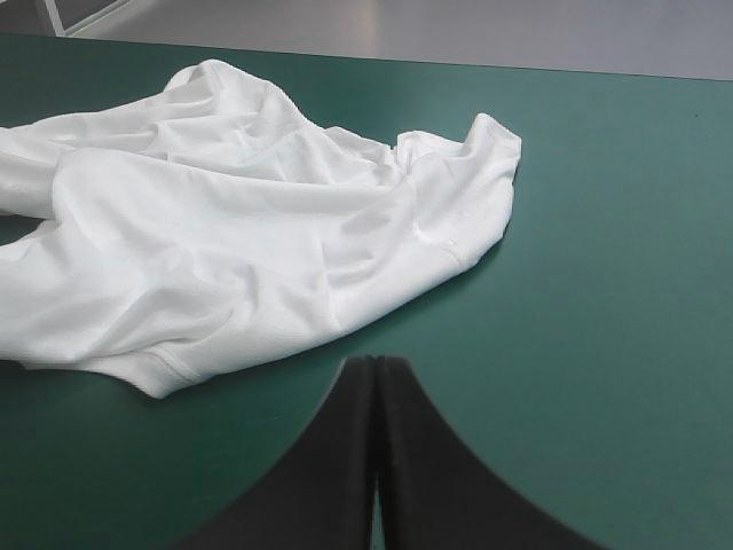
Prompt: Can you see if the T-shirt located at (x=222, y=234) is left of the fingertips?
Response: Yes

Prompt: The T-shirt — depth (m)?
Response: 0.432 m from the camera.

